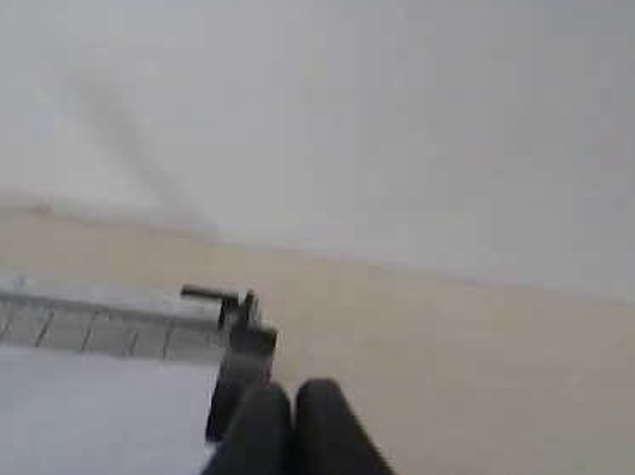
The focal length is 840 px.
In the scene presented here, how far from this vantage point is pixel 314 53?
0.622 m

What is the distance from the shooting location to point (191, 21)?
24.19 inches

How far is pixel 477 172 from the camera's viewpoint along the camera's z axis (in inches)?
26.36

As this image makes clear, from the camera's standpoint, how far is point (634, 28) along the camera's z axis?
1.956ft

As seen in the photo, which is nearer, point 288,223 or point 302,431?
point 302,431

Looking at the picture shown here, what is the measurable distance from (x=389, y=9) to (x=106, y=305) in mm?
288

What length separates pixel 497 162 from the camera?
0.663 meters

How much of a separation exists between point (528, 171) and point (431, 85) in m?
0.107

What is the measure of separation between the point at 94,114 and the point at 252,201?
0.478ft

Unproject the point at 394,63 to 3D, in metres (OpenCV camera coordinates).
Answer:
(0.057, -0.129, 0.622)

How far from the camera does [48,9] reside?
617 millimetres

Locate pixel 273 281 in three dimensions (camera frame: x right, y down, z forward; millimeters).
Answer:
(-37, 36, 692)

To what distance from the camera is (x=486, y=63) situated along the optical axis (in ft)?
2.027

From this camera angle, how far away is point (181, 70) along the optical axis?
0.637 meters

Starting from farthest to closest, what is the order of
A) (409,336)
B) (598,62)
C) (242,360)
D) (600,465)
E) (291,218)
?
(291,218)
(409,336)
(598,62)
(600,465)
(242,360)

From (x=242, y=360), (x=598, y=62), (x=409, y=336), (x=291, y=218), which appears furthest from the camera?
(x=291, y=218)

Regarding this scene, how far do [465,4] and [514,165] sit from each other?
0.139m

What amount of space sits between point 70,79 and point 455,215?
0.327m

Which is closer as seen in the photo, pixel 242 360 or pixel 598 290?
pixel 242 360

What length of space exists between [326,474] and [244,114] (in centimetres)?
58.0

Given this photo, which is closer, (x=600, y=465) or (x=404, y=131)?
(x=600, y=465)

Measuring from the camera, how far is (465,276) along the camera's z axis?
72.9cm

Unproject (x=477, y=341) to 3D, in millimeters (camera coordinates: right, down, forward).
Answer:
(125, 81, 664)
